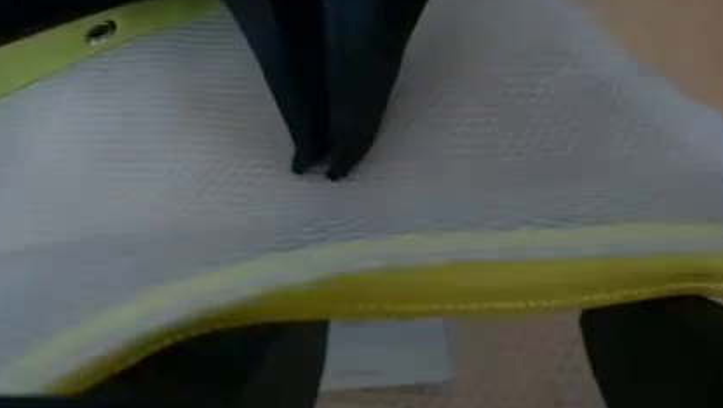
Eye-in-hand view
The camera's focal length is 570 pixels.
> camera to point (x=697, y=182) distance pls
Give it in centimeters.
Approximately 15.8 cm
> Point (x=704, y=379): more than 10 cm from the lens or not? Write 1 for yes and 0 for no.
0
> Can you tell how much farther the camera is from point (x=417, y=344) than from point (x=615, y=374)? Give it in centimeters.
Approximately 6.0 cm
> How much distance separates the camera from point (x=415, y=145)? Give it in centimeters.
Approximately 18.4 cm
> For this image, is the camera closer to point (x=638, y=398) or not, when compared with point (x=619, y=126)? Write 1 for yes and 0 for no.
1
